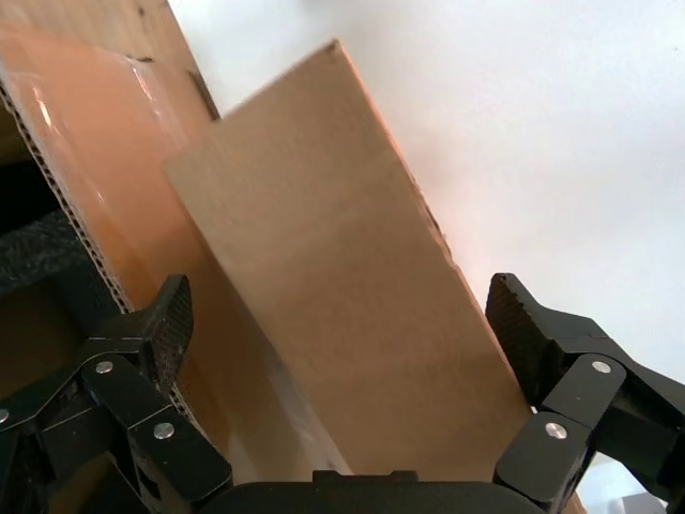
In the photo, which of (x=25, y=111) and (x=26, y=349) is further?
(x=26, y=349)

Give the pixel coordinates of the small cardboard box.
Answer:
(329, 267)

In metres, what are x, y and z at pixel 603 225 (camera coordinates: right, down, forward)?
(0.191, -0.023, 0.360)

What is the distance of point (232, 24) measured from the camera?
12.47 inches

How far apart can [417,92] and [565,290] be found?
19.1cm

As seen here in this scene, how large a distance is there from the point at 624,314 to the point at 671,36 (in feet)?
0.65

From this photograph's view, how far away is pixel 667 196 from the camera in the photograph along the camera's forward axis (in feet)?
1.16

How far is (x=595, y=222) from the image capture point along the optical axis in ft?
1.18

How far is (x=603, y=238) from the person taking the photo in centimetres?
36.3

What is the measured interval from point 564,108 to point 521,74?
3.9cm

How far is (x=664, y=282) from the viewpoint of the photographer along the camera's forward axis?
1.227 feet

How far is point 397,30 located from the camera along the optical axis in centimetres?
31.8

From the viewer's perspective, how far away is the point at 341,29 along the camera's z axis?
1.044ft

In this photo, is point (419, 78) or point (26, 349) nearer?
point (419, 78)

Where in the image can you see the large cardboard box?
[94, 139]

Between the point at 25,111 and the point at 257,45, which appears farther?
the point at 257,45

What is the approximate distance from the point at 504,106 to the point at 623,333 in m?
0.21

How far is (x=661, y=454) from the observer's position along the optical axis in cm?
10.2

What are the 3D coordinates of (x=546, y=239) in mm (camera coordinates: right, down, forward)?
(152, -13, 363)
